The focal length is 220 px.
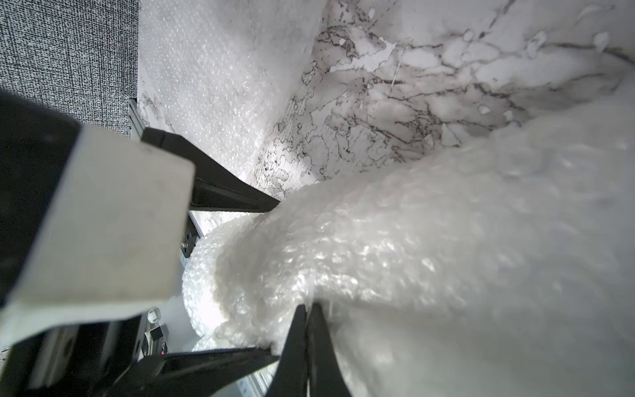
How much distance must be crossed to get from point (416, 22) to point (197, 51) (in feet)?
0.87

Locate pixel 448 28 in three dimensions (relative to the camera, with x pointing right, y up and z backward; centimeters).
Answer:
(7.2, 7.9, -11.5)

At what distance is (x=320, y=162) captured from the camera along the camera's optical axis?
18.0 centimetres

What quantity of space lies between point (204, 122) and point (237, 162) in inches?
3.48

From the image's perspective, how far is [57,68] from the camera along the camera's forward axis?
449 millimetres

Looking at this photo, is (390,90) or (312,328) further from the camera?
(390,90)

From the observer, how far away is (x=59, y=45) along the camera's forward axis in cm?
43.2

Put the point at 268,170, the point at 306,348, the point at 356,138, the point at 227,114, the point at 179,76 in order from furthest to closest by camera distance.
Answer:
1. the point at 179,76
2. the point at 227,114
3. the point at 268,170
4. the point at 356,138
5. the point at 306,348

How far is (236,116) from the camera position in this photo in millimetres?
245

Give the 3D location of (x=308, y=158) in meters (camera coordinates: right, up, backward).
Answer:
(-0.001, 0.027, -0.187)

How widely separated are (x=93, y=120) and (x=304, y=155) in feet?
2.09

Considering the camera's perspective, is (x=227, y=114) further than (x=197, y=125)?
No

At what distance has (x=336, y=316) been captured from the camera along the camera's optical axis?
0.310 ft

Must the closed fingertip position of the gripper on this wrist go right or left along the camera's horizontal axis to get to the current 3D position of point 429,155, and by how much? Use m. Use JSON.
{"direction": "right", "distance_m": 0.069}

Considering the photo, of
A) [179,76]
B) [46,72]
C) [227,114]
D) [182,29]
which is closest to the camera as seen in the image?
[227,114]

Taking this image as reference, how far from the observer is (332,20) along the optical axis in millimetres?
156

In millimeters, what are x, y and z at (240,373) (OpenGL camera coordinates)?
(-37, -91, -120)

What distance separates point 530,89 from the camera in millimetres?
99

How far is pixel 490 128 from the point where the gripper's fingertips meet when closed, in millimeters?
121

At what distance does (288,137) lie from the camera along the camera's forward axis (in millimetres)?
199

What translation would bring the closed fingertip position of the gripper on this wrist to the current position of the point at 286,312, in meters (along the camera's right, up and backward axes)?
(-0.012, -0.005, -0.015)

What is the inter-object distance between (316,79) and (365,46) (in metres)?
0.04

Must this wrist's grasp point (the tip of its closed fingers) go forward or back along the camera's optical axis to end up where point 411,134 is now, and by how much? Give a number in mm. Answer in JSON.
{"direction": "forward", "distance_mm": 38}

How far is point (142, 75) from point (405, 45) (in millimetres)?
501

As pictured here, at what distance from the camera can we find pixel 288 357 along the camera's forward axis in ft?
0.22

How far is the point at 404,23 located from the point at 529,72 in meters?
0.07
